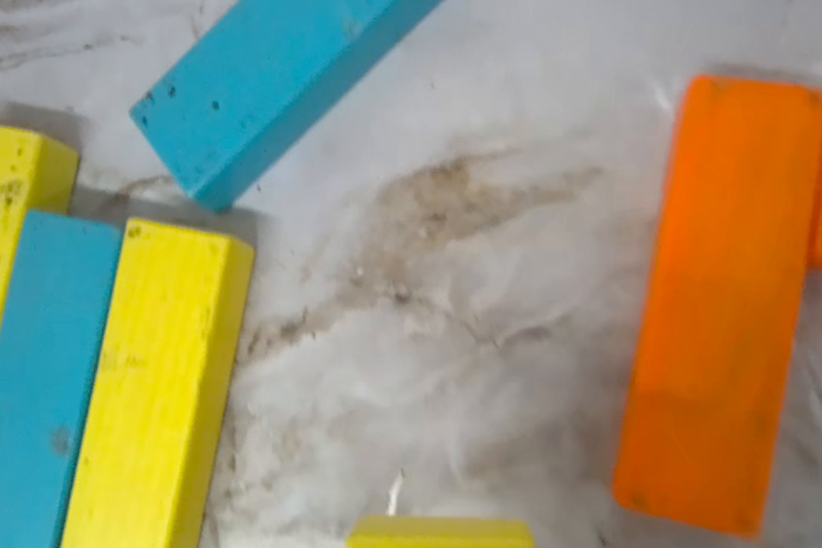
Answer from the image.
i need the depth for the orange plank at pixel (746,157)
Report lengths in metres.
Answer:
Seen from the camera, the orange plank at pixel (746,157) lies at a depth of 0.122 metres.
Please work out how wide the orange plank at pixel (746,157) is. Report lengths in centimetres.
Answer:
The real-world width of the orange plank at pixel (746,157) is close to 2.9 centimetres.
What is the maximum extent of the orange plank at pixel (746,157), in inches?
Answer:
Tip to tip, the orange plank at pixel (746,157) measures about 3.5 inches.
